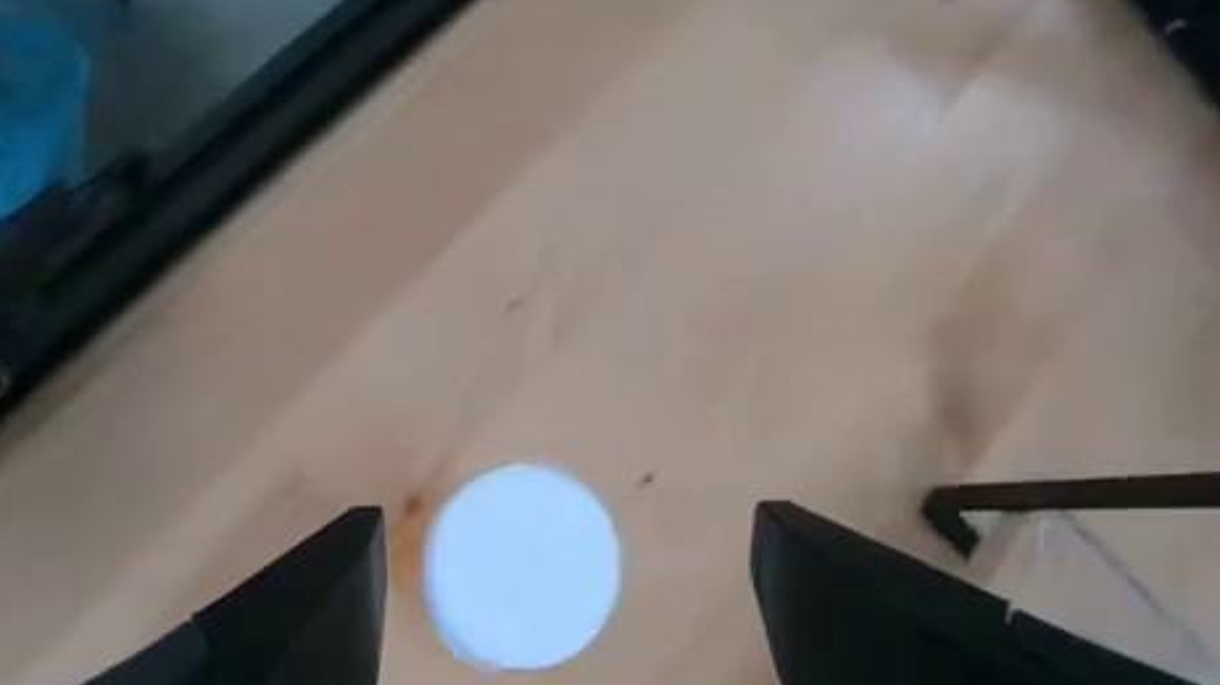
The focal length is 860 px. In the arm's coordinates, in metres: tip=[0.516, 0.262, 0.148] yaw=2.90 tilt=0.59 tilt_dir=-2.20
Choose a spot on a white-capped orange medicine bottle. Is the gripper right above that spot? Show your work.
White-capped orange medicine bottle: pixel (528, 567)
Going straight down, the gripper lands at: (448, 559)
Gap right in the picture ≈ 0.018 m
Gap up in the picture ≈ -0.001 m
Picture right, in the arm's axes = (cos(yaw), sin(yaw)) = (cos(2.90), sin(2.90)) = (-0.971, 0.239)
Picture up, in the arm's axes = (-sin(yaw), cos(yaw)) = (-0.239, -0.971)
Move = gap right × picture right + gap up × picture up = 0.018 × (-0.971, 0.239) + (-0.001) × (-0.239, -0.971) = (-0.017, 0.005) m
New position = tip + move = (0.516, 0.262) + (-0.017, 0.005) = (0.499, 0.267) m
Distance to move = √((-0.017)² + 0.005²) = 0.018 m
Lined up (within 0.02 m)? 0.018 < 0.02, so yes
